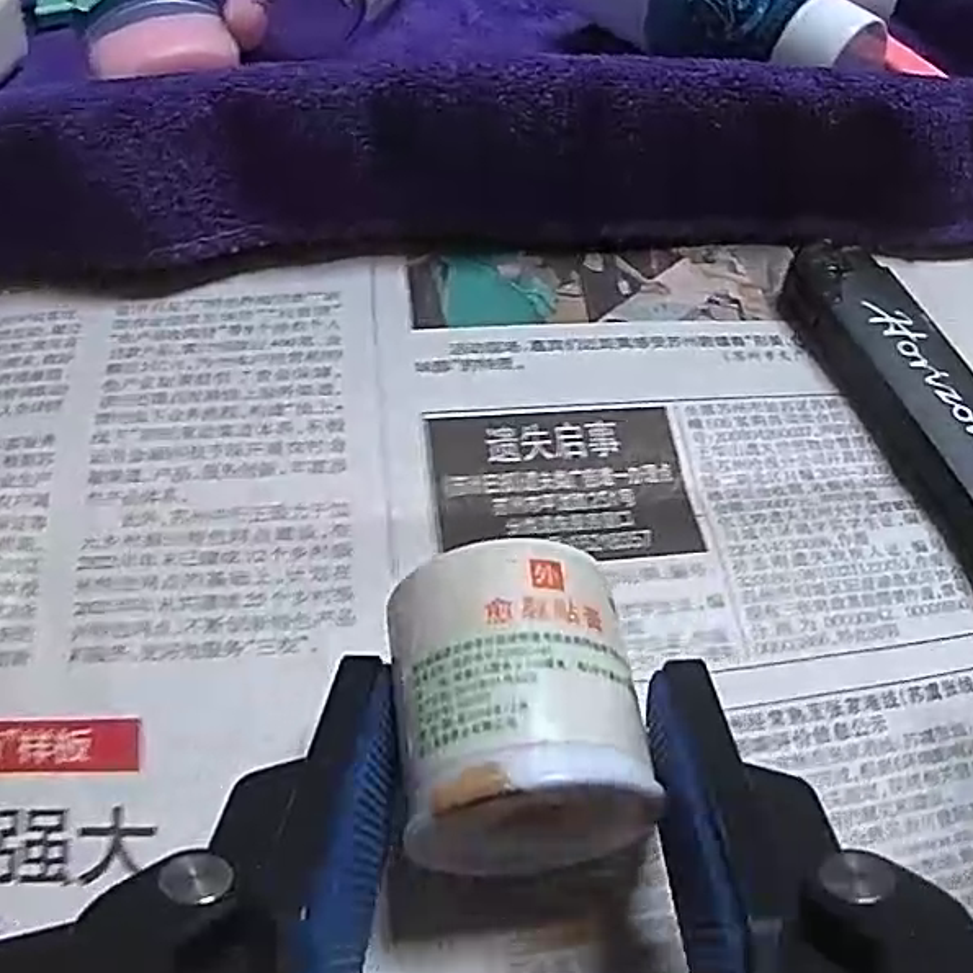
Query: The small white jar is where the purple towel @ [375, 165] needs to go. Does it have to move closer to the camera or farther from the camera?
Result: closer
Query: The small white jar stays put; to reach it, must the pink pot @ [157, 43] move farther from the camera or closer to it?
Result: closer
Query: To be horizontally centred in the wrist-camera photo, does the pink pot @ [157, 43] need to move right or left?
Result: right
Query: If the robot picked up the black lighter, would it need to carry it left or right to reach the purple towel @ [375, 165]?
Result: left
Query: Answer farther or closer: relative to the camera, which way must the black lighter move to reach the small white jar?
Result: closer
